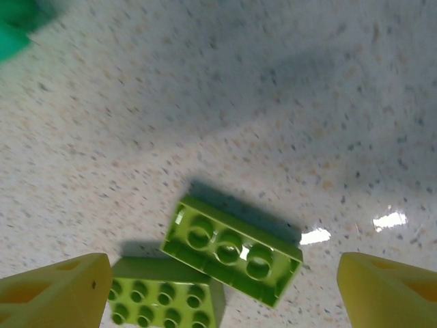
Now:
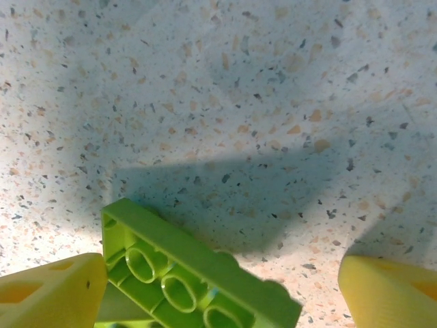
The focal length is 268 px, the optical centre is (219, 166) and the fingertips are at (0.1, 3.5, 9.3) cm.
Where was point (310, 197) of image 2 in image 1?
[314, 216]
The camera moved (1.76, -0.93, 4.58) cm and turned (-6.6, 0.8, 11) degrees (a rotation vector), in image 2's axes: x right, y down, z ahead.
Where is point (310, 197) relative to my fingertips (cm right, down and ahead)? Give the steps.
In image 1: (314, 216)
Lens distortion: small
Without the rotation = (314, 216) rotated by (6.6, -0.8, -11) degrees = (314, 166)
Shift in y = 166 − 197 = -31 px
Pixels from centre = 166 − 166 = 0 px
Depth = (focal length × move down − pixels from centre × move ahead) / shift = (268 × (-0.93) − 0 × 4.58) / (-31) = (-249.24 − 0) / (-31) = -249.24 / (-31) = 8.0 cm
Right of the camera = (x − centre x) × depth / focal length = (310 − 219) × 8.0 / 268 = 2.7 cm
Down from the camera = (y − centre y) × depth / focal length = (197 − 166) × 8.0 / 268 = 0.9 cm
From the fingertips = (right, down, depth) − fingertips = (2.7, 0.9, 8.0) − (0.1, 3.5, 9.3) = (2.6, -2.6, -1.3) cm
Would closing now pinch that exact spot? no
